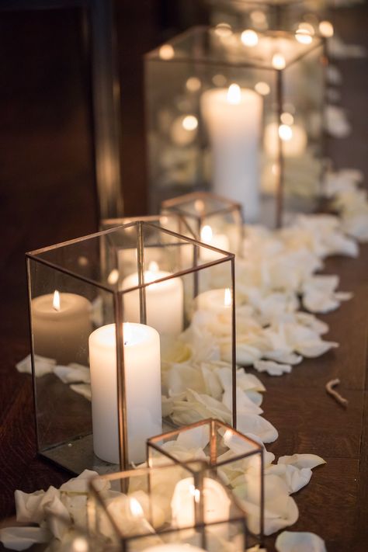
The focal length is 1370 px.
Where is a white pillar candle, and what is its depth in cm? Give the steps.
Location: (134, 389)
Opposite edges: (117, 462), (126, 324)
Span in pixels = √((126 − 117)² + (462 − 324)²) = 138 px
True span ≈ 13.9 cm
Depth = focal length × true span / span in pixels = 1370 × 13.9 / 138 = 138.0 cm
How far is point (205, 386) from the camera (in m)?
1.481
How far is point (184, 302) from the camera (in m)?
1.565
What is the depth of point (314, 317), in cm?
172.7
